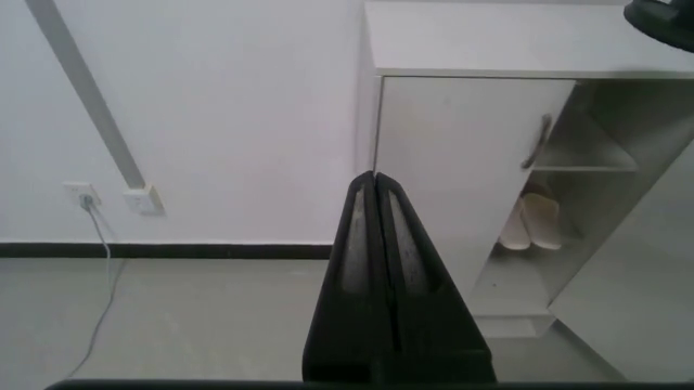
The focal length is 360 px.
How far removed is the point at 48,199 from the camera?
1070 millimetres

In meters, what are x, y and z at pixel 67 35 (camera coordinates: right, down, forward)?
(-0.578, -0.342, 0.737)

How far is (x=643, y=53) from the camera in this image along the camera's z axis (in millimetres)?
522

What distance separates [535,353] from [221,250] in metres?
1.059

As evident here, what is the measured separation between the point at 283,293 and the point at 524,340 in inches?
30.74

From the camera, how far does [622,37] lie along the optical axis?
0.555 meters

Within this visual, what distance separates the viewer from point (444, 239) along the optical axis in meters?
0.731

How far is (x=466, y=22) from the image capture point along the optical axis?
576mm

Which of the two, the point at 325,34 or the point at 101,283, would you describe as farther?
the point at 101,283

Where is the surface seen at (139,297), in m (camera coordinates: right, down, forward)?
(-0.674, 0.323, 1.159)

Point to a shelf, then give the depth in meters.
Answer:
(591, 157), 0.728 meters

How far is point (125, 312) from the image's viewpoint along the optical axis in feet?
3.684

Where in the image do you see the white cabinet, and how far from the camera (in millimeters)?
(476,44), 517 millimeters

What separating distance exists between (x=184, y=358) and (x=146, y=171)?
1.805ft

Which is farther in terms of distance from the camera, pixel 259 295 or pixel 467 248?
pixel 259 295

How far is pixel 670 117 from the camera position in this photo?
642 mm

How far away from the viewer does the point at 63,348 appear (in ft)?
3.446

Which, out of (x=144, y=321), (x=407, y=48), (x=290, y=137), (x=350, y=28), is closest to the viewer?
(x=407, y=48)

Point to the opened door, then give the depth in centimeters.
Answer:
[640, 304], 77.4 centimeters

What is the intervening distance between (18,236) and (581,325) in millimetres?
1752
